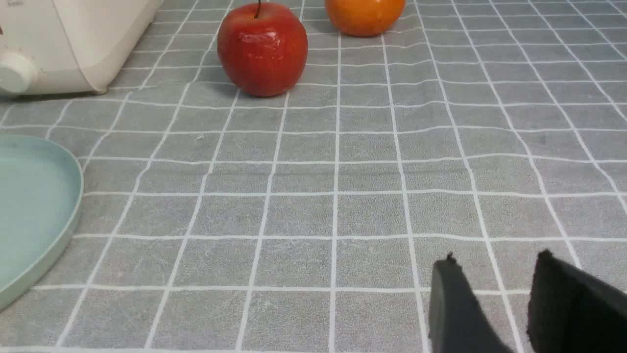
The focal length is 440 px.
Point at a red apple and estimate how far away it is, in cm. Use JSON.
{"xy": [262, 35], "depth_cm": 37.6}
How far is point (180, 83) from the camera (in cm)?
44.5
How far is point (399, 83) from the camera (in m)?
0.433
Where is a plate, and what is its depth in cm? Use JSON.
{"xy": [40, 167], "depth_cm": 34.3}
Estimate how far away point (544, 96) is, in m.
0.402
